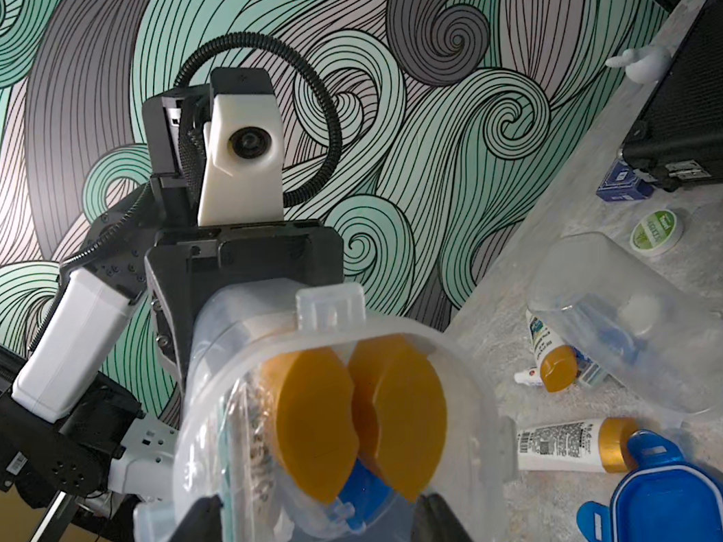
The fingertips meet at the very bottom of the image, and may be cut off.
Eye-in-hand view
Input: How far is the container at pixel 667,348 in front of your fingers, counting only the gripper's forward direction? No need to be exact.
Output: About 204 millimetres.
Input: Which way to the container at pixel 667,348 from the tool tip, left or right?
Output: Right.
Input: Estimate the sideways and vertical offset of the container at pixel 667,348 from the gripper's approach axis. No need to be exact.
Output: Right by 251 millimetres; down by 112 millimetres.
